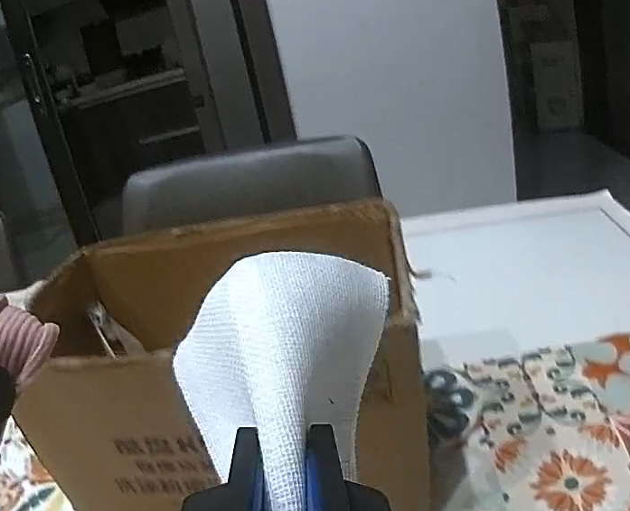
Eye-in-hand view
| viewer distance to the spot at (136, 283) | 39.1 cm. |
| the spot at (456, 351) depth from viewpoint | 44.1 cm. |
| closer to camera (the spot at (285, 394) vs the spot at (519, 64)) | The spot at (285, 394). |
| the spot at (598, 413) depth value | 34.4 cm. |
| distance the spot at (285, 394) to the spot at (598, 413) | 31.9 cm. |
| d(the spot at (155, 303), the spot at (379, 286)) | 28.9 cm. |
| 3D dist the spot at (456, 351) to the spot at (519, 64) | 326.4 cm. |
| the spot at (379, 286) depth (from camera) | 14.3 cm. |
